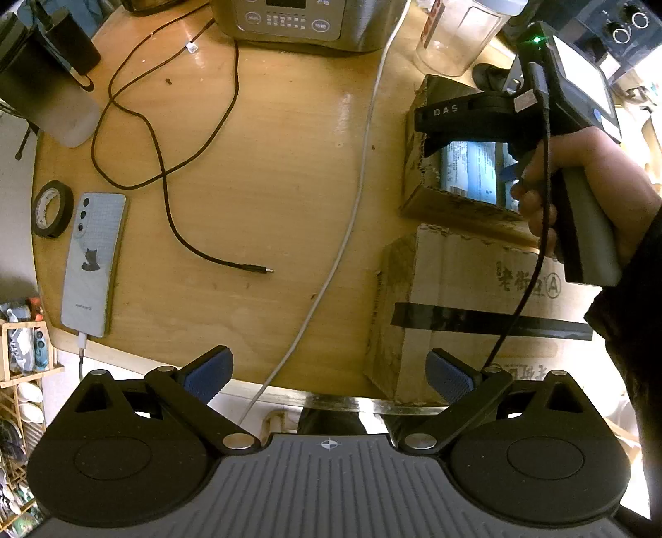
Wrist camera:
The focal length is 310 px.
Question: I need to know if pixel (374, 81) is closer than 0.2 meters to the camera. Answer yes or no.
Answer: no

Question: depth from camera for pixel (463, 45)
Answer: 0.235 meters

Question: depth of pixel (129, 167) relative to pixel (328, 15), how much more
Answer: 0.064 meters

